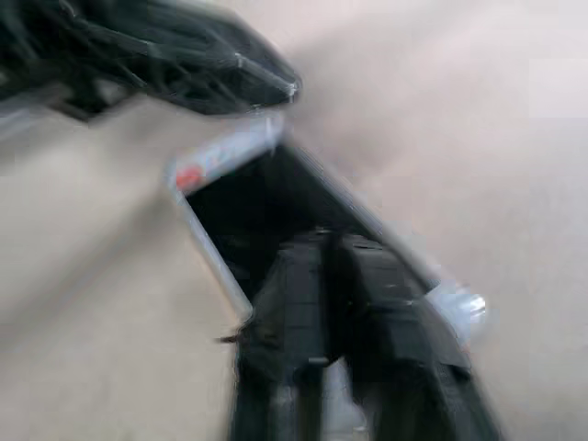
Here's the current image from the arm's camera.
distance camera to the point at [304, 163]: 5.8 in
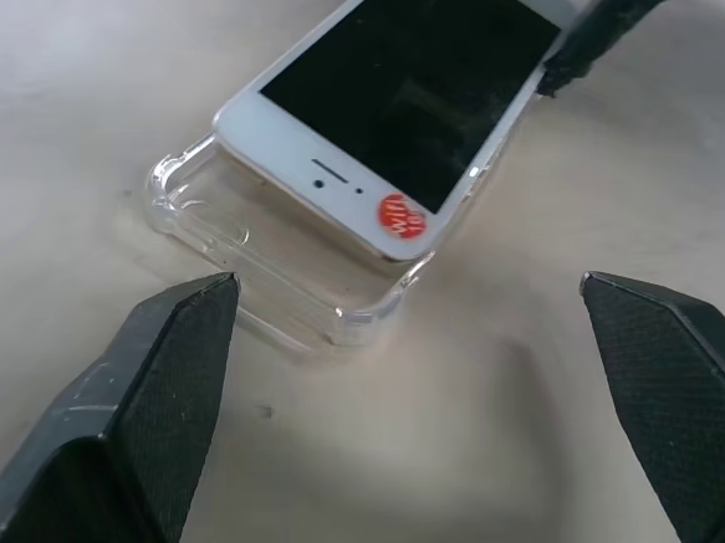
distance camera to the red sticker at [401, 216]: 4.3 in
